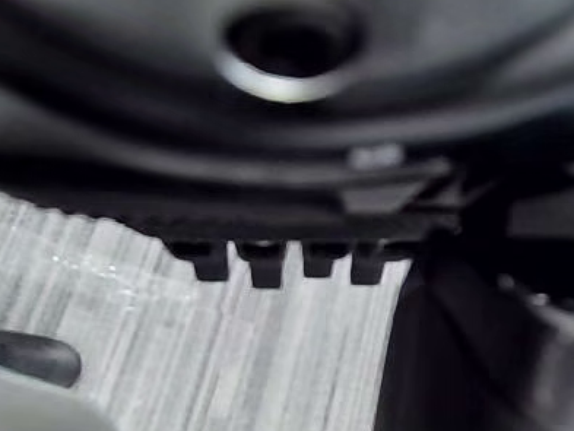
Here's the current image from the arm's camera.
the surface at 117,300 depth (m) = 0.572
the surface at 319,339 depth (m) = 0.689
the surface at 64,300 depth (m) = 0.547
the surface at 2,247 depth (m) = 0.530
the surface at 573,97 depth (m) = 0.042
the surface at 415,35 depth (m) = 0.041
